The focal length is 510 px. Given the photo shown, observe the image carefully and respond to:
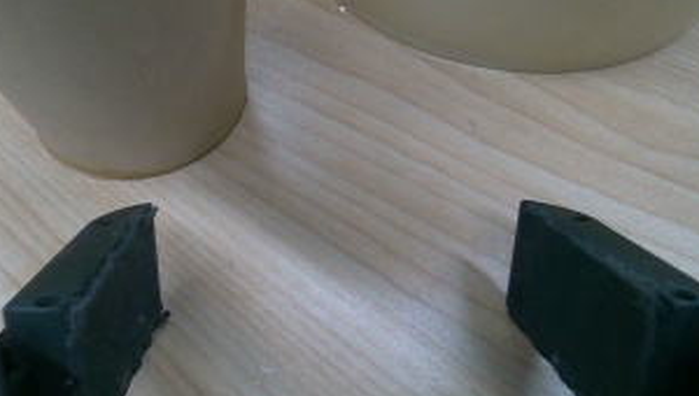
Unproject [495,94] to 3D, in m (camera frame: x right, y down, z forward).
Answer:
(0.038, -0.027, 0.138)

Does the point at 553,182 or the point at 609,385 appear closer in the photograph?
the point at 609,385

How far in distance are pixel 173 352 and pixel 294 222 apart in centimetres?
3.8

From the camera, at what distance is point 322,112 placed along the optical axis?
13.0 cm

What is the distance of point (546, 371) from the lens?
10.3 centimetres

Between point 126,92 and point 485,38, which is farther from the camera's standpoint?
point 485,38

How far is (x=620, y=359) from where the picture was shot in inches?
2.67

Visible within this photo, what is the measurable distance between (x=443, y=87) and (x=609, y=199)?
0.048m

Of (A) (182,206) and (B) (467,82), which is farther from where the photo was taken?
(B) (467,82)

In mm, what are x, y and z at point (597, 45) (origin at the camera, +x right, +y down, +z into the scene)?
(63, -39, 137)

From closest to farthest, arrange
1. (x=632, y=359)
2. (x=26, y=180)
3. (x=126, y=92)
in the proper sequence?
(x=632, y=359)
(x=126, y=92)
(x=26, y=180)

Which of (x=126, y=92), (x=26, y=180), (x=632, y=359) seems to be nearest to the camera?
(x=632, y=359)

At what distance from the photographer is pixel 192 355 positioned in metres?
0.097

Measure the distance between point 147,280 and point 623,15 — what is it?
0.411ft

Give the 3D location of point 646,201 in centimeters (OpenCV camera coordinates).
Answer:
(6.8, 0.1, 12.6)

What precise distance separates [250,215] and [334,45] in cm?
5.7

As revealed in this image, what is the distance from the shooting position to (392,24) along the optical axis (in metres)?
0.142

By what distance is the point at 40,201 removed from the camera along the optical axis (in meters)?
0.109

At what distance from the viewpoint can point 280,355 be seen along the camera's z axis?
0.324 feet

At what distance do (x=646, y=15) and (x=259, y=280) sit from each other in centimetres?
11.4

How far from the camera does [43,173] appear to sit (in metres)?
0.112

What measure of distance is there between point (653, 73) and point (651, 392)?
0.360 ft

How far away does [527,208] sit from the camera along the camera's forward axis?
3.47 inches
